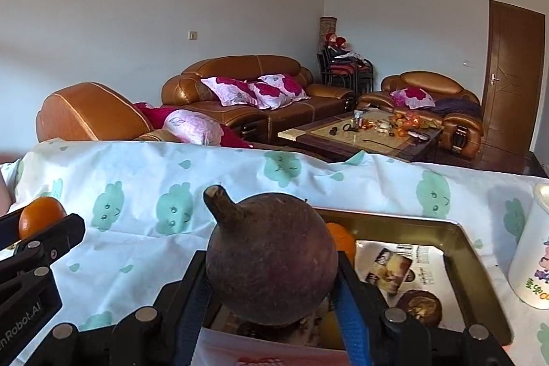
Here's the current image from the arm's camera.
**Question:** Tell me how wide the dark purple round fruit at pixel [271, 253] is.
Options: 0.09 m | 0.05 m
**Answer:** 0.05 m

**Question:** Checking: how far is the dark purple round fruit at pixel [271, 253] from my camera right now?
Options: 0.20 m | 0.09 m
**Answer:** 0.09 m

